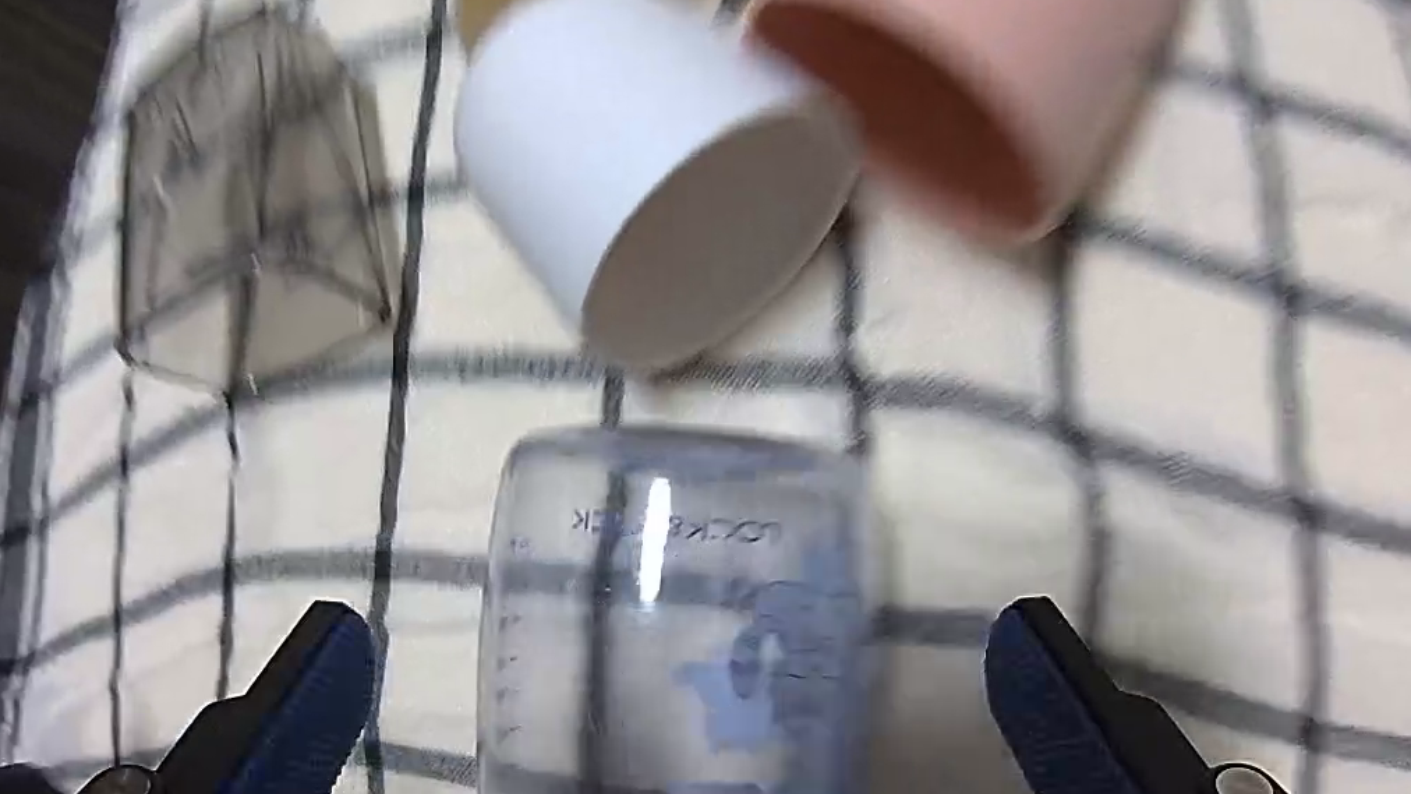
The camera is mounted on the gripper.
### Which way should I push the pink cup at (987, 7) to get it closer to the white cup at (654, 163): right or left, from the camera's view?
left

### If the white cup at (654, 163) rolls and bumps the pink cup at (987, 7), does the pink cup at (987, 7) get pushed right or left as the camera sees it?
right

